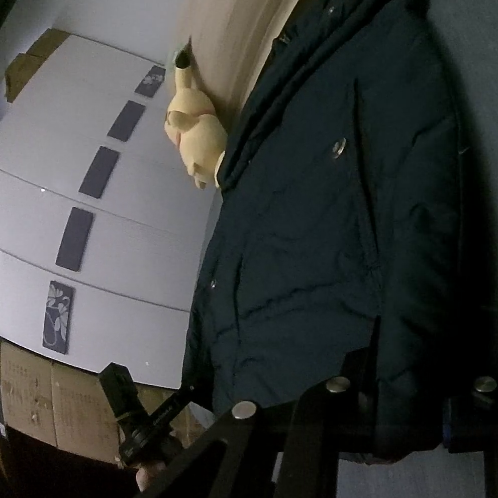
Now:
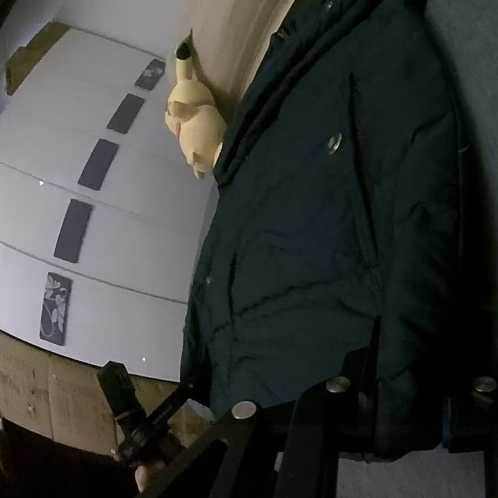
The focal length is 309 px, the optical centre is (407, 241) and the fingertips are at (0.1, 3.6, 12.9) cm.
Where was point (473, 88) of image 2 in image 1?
[475, 91]
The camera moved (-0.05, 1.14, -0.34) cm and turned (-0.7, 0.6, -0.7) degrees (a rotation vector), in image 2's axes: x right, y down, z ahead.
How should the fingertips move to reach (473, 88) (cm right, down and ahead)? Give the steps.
Match in image 1: (475, 91)
Lens distortion: too large to triangulate
Estimated depth ≈ 12.8 cm
Right of the camera ≈ 3.1 cm
Down from the camera ≈ -7.1 cm
Offset = (right, down, depth) − fingertips = (3.1, -7.1, 12.8) − (0.1, 3.6, 12.9) = (3.0, -10.7, -0.1) cm
If I closed now, would that point be between the fingertips? no
